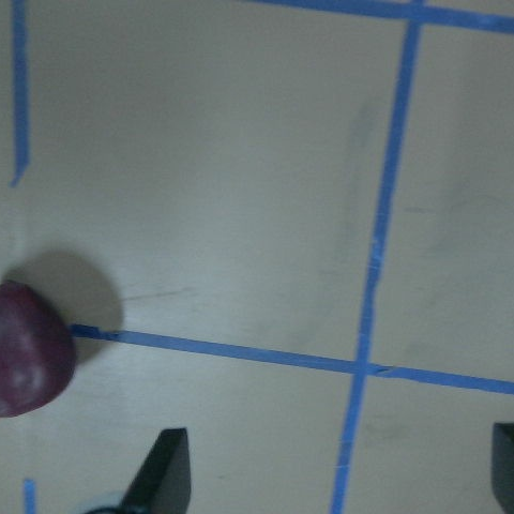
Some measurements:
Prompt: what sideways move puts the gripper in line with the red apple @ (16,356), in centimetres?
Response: left 18.3

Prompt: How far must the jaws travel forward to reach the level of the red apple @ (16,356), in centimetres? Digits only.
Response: 13.7

